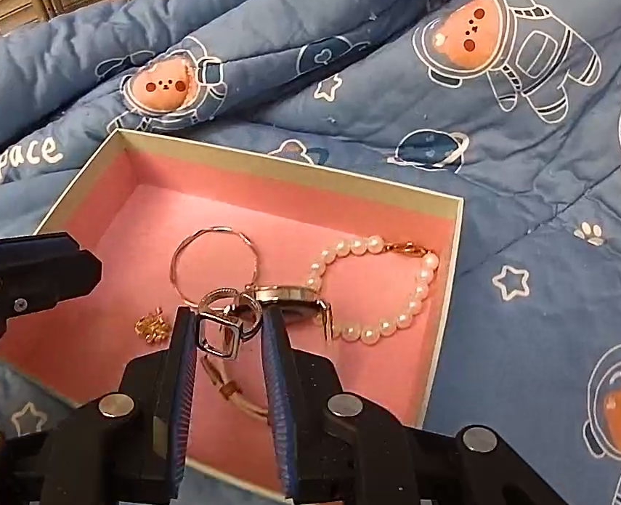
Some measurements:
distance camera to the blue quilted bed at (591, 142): 9.2 inches
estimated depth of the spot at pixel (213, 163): 9.5 inches
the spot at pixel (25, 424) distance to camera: 7.3 inches
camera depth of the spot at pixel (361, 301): 9.1 inches
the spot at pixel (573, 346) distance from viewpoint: 8.2 inches
